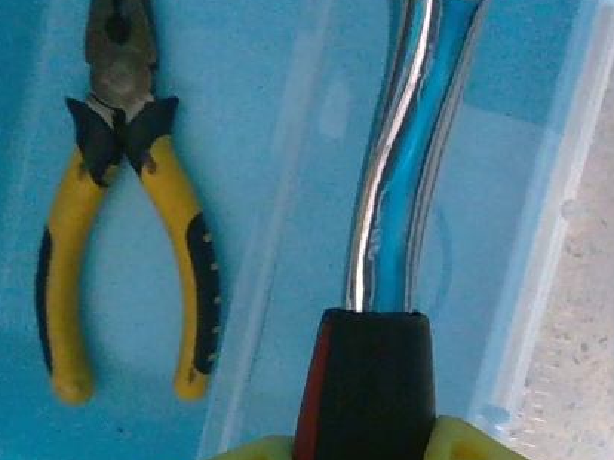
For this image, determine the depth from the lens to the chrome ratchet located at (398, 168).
About 86 millimetres.
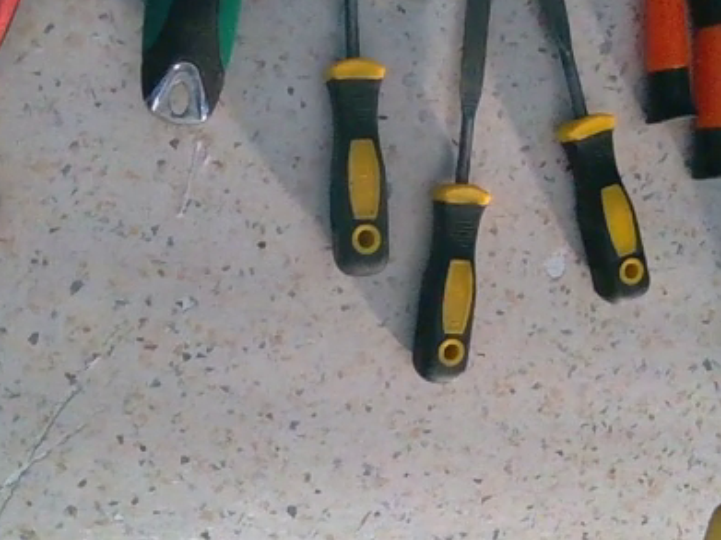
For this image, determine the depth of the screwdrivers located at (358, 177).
About 202 millimetres.
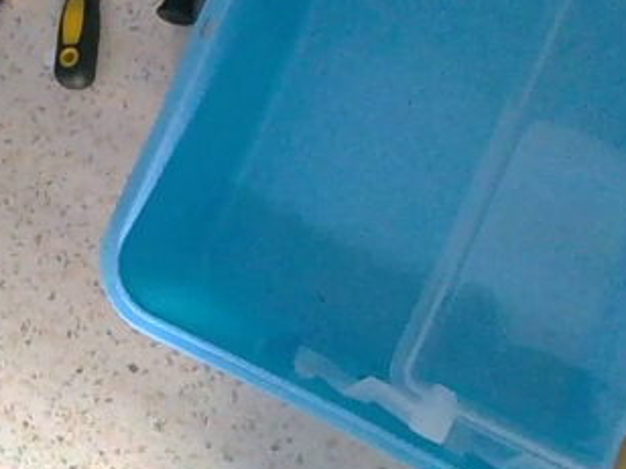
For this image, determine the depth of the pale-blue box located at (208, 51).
About 245 millimetres.
